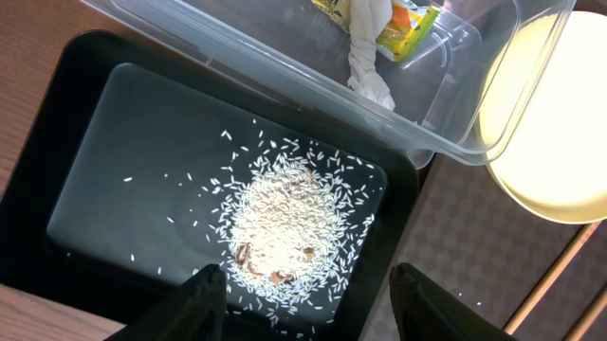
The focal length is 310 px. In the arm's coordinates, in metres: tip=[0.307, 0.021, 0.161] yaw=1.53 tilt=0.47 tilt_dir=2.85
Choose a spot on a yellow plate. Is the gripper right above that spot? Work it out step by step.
Yellow plate: at (548, 170)
Where the gripper would land: (280, 210)
Gap right in the picture ≈ 0.250 m
Gap up in the picture ≈ 0.036 m
Picture right, in the arm's axes = (cos(yaw), sin(yaw)) = (cos(1.53), sin(1.53)) = (0.041, 0.999)
Picture up, in the arm's axes = (-sin(yaw), cos(yaw)) = (-0.999, 0.041)
Move = gap right × picture right + gap up × picture up = 0.250 × (0.041, 0.999) + 0.036 × (-0.999, 0.041) = (-0.026, 0.251) m
Goal = tip + move = (0.307, 0.021) + (-0.026, 0.251) = (0.281, 0.272) m
Distance to move = √((-0.026)² + 0.251²) = 0.252 m
Lined up (within 0.02 m)? 0.252 ≥ 0.02, so no
